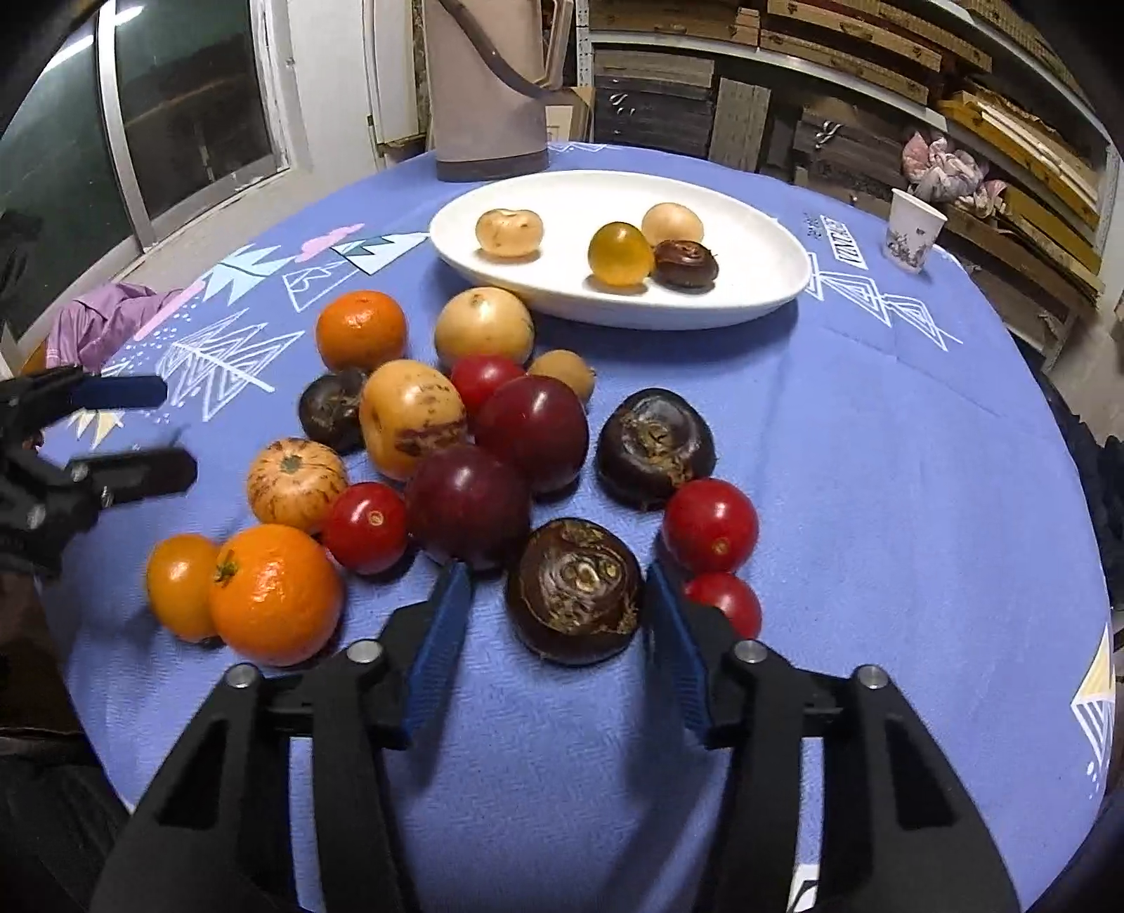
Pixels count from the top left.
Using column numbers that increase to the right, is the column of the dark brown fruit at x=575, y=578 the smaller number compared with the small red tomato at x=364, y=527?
no

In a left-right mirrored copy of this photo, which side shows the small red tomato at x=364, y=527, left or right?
right

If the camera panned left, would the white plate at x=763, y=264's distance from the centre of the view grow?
yes

